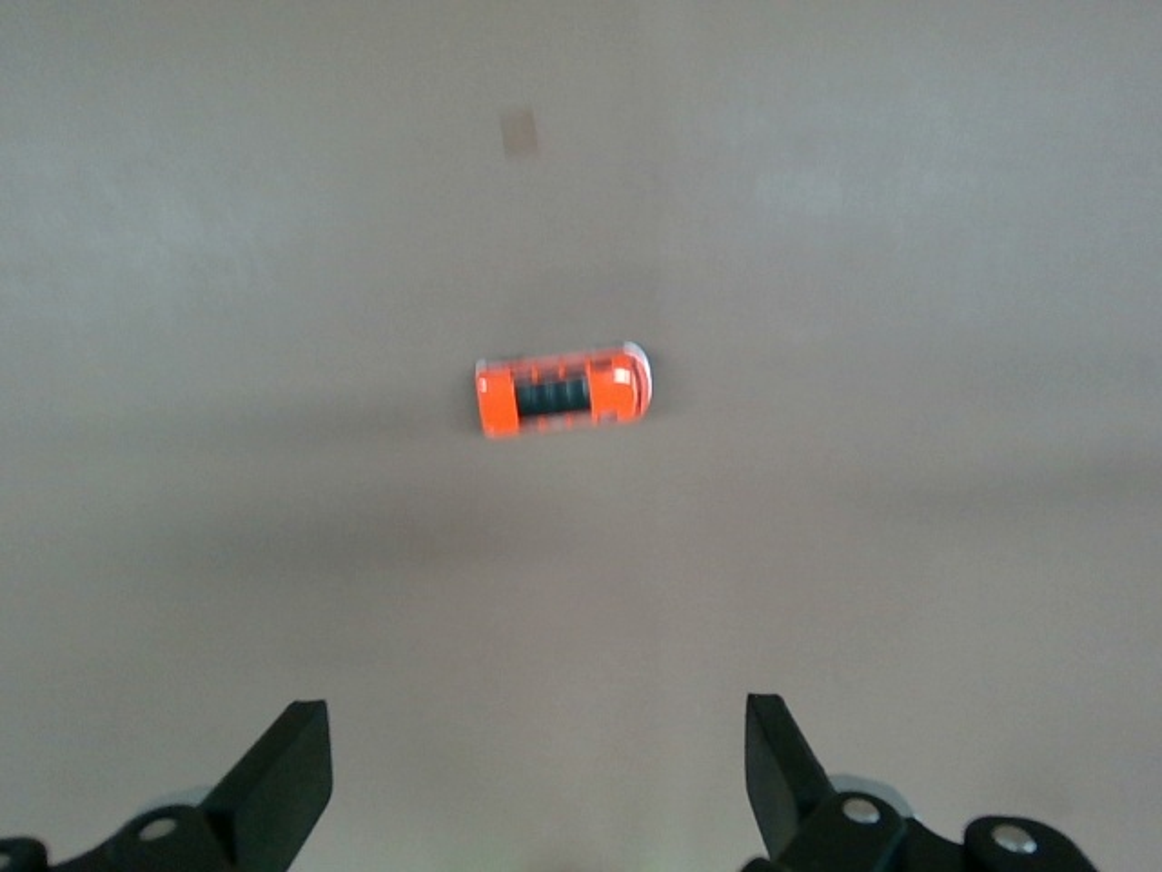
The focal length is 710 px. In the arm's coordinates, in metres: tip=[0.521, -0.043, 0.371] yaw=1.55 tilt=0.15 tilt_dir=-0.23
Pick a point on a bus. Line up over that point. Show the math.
Bus: pixel (561, 389)
Spot straight below the gripper: (586, 419)
Gap right in the picture ≈ -0.015 m
Gap up in the picture ≈ 0.022 m
Picture right, in the arm's axes = (cos(yaw), sin(yaw)) = (cos(1.55), sin(1.55)) = (0.021, 1.000)
Picture up, in the arm's axes = (-sin(yaw), cos(yaw)) = (-1.000, 0.021)
Move = gap right × picture right + gap up × picture up = -0.015 × (0.021, 1.000) + 0.022 × (-1.000, 0.021) = (-0.022, -0.015) m
Target = tip + move = (0.521, -0.043) + (-0.022, -0.015) = (0.499, -0.058) m
Length of the move = √((-0.022)² + (-0.015)²) = 0.027 m
Lined up already (within 0.02 m)? 0.027 ≥ 0.02, so no
